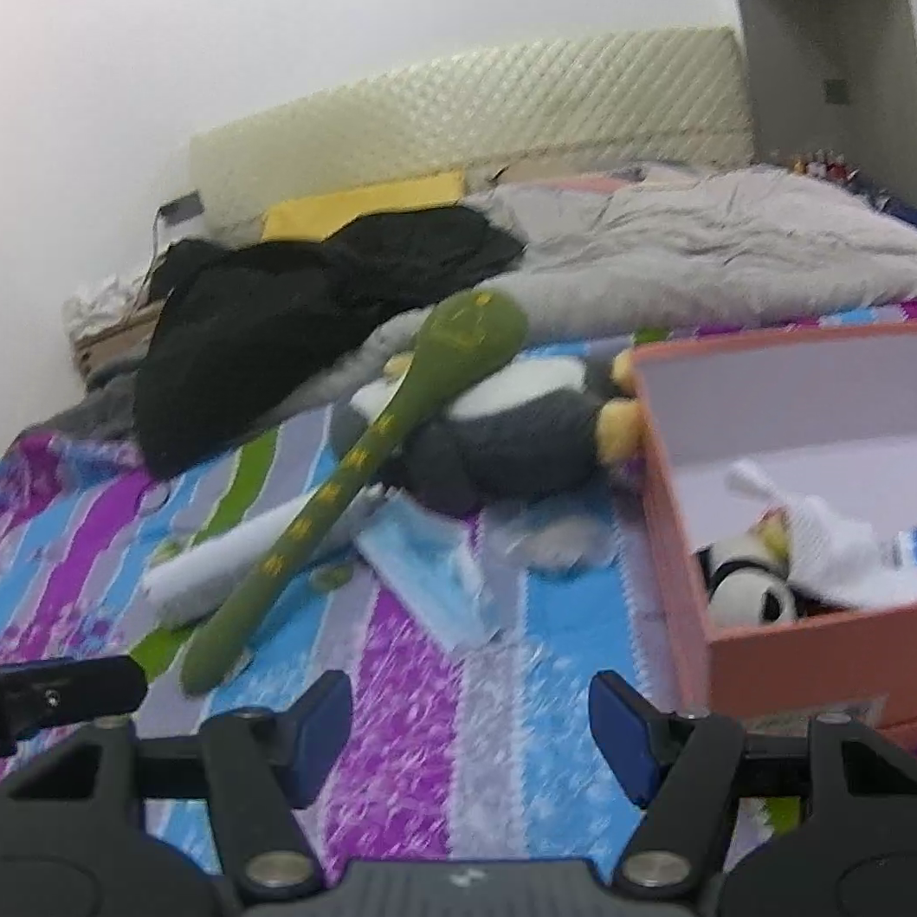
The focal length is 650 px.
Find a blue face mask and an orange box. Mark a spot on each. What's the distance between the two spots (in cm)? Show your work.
Blue face mask: at (418, 555), depth ≈ 52.5 cm
Orange box: at (866, 418), depth ≈ 51.2 cm
Offset across the image ≈ 42.9 cm
Depth offset = 52.5 - 51.2 = 1.3 cm
Straight-line distance = sqrt(offset across the image^2 + depth offset^2) = sqrt(42.9^2 + 1.3^2) = 42.9 cm
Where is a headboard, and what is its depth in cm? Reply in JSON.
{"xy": [640, 94], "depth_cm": 160.5}
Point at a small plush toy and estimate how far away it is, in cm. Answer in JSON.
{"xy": [529, 434], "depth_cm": 49.2}
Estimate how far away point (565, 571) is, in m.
0.483
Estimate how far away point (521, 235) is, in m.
1.071
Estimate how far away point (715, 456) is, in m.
0.556
